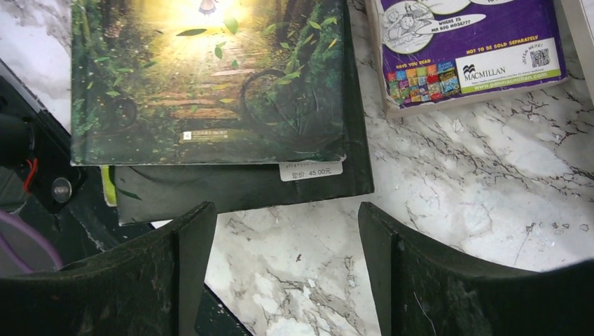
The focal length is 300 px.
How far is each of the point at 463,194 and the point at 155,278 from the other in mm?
246

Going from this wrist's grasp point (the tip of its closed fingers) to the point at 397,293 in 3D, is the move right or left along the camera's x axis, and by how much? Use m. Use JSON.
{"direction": "right", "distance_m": 0.037}

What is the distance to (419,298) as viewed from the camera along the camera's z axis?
0.248 feet

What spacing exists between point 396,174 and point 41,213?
41.9 centimetres

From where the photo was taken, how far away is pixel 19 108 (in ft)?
1.237

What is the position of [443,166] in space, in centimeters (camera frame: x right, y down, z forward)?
(12.3, -0.3, 25.7)

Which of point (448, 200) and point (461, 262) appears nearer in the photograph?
point (461, 262)

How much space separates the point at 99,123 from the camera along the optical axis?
0.165 metres

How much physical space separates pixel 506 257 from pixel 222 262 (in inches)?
10.15

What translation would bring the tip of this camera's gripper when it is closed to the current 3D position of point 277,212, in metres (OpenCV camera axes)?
(-0.015, 0.023, 0.146)

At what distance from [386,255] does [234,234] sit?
0.228m

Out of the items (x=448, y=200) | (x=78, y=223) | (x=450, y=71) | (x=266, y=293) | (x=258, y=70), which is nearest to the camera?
(x=258, y=70)

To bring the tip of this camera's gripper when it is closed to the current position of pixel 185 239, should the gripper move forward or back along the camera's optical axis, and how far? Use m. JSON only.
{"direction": "back", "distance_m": 0.043}

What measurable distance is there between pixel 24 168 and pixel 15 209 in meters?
0.058

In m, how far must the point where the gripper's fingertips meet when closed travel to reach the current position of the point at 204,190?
0.055

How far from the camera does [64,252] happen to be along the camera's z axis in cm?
35.9

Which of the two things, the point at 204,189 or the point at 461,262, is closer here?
the point at 461,262

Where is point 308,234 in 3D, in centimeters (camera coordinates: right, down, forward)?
(0.9, 6.1, 28.7)

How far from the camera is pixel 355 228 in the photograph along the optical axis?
0.907 feet

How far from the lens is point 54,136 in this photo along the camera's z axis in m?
0.363

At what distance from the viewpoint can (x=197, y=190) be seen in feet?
0.577

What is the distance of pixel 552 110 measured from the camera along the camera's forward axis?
236mm

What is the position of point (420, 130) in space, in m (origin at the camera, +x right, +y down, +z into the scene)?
(0.105, -0.034, 0.262)

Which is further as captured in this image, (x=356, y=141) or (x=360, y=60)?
(x=360, y=60)

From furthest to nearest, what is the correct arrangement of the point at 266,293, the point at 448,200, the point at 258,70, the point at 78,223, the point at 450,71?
the point at 78,223 → the point at 266,293 → the point at 448,200 → the point at 450,71 → the point at 258,70

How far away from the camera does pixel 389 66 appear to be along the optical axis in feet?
0.784

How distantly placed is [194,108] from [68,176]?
0.294 m
